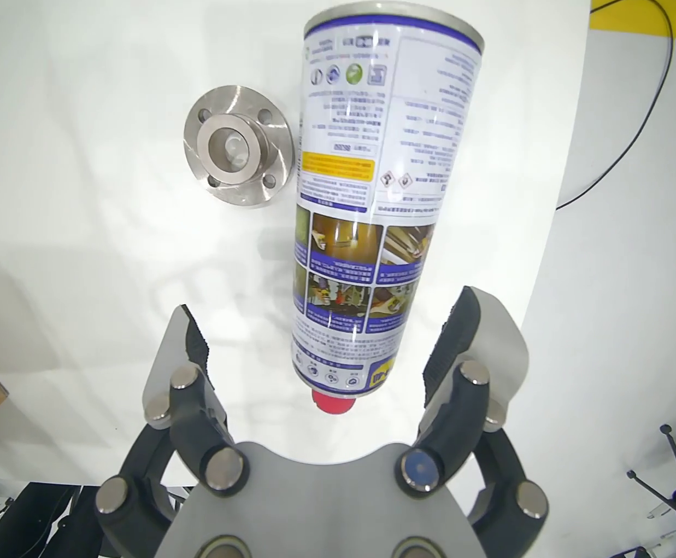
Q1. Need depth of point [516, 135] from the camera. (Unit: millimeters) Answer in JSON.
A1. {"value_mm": 137}

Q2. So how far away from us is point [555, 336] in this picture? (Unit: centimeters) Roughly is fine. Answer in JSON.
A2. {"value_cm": 102}

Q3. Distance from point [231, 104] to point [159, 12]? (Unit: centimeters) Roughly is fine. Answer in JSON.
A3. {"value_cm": 5}

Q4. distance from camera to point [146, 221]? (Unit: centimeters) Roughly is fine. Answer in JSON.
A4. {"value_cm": 15}

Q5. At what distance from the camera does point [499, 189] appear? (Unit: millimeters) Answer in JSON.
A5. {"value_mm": 151}

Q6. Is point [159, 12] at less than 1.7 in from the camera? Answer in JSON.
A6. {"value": false}

